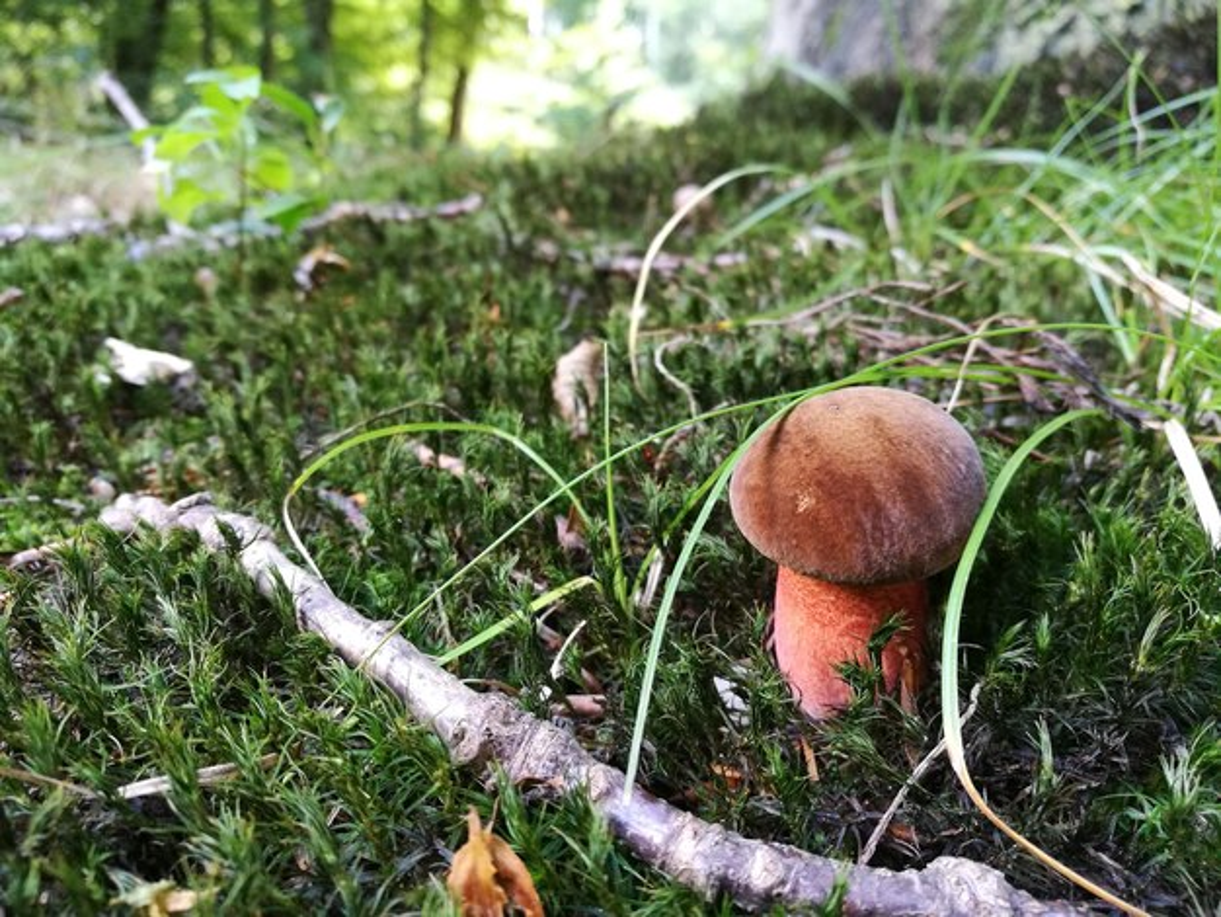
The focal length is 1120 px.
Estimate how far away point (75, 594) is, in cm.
35.9
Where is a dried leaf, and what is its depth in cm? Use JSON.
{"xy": [578, 385], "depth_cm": 43.8}
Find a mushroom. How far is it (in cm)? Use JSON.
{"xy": [855, 531], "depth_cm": 31.8}
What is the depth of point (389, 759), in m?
0.322
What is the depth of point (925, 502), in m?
0.320
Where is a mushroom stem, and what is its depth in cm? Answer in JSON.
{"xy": [845, 637], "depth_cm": 34.6}
